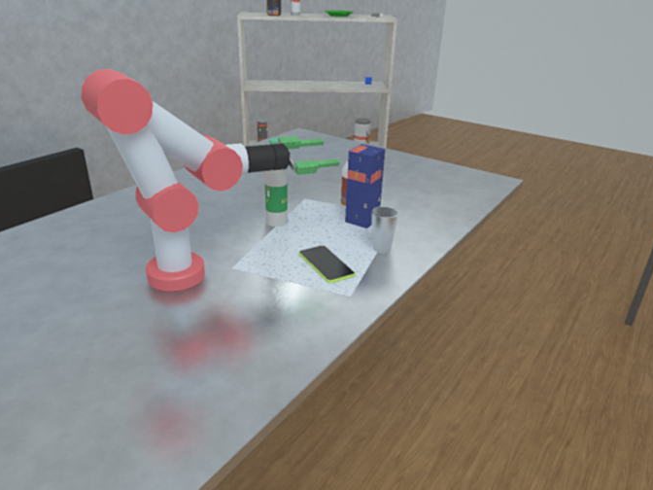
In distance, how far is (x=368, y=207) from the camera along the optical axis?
53.68 inches

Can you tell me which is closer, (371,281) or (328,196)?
(371,281)

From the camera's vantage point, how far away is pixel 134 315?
1031 mm

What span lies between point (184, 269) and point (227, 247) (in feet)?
0.60

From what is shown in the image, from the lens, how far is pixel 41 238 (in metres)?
1.30

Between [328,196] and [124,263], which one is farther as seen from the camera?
[328,196]

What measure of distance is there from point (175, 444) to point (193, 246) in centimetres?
60.9

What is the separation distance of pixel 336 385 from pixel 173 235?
1.22 m

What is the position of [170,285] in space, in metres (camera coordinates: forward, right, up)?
(1.096, -0.331, -0.086)

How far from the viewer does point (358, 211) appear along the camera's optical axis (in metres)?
1.39

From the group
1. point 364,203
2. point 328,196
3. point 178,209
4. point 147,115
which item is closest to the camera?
point 147,115

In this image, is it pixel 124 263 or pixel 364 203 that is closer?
pixel 124 263

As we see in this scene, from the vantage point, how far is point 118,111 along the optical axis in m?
0.89

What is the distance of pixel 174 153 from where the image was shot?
1.03 meters

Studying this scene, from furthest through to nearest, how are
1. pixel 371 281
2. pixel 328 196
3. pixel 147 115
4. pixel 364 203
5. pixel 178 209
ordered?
pixel 328 196 > pixel 364 203 > pixel 371 281 > pixel 178 209 > pixel 147 115

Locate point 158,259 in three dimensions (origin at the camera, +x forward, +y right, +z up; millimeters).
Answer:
(1107, -359, -30)

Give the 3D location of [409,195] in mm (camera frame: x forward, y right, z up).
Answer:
(1602, 258, 152)

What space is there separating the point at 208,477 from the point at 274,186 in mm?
782

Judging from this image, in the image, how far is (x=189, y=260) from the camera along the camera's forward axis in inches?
44.57

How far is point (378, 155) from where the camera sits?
132.3 cm

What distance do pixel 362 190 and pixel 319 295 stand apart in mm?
364

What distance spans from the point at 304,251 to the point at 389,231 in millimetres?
210

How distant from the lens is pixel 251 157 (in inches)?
45.31
